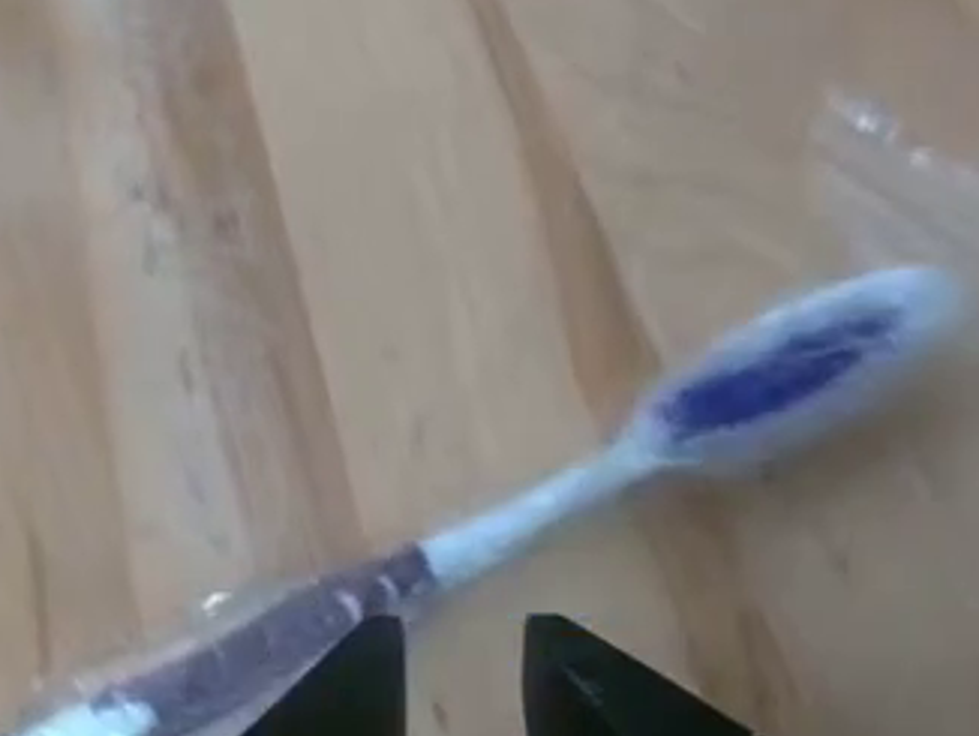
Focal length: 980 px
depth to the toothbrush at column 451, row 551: 13.0 cm.
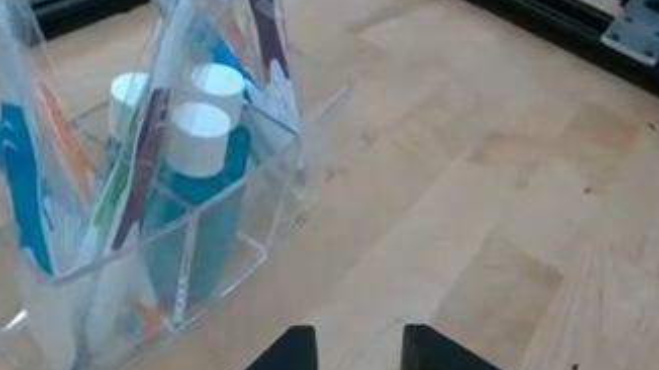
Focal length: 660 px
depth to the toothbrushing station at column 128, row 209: 22.7 cm.
